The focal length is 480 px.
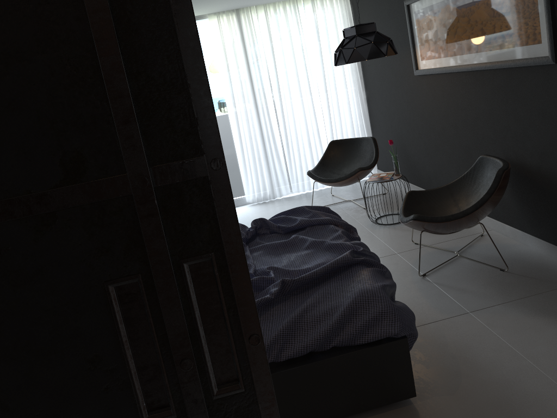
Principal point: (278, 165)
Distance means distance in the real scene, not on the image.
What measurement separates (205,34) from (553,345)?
16.5 ft

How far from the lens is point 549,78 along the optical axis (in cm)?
301

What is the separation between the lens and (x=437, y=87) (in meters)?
4.45

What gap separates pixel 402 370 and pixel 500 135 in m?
2.19

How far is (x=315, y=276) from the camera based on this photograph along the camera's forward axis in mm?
2420

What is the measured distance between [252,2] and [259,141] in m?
1.73

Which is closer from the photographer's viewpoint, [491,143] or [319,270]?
[319,270]

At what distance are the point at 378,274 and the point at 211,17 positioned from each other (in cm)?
443

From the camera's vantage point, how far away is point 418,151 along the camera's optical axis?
5.16 metres

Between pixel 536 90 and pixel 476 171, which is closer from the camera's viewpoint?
pixel 536 90

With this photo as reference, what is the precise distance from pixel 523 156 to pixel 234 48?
373 centimetres

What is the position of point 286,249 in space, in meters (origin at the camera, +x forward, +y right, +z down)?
(2.96, 0.05, 0.51)

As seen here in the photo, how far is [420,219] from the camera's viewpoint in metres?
3.32

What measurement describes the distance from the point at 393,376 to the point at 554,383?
727 millimetres

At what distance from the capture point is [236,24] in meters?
6.05

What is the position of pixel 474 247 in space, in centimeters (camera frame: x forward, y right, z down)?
(374, 153, 64)

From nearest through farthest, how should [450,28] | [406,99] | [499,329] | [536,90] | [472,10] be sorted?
[499,329], [536,90], [472,10], [450,28], [406,99]

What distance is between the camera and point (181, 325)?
85 cm

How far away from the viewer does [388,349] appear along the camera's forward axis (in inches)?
84.3

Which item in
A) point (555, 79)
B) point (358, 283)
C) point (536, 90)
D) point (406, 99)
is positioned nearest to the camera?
point (358, 283)

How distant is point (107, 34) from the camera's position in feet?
2.48

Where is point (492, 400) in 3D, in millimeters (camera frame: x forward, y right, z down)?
(2135, 951, 1042)

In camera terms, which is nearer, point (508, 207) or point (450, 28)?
point (508, 207)
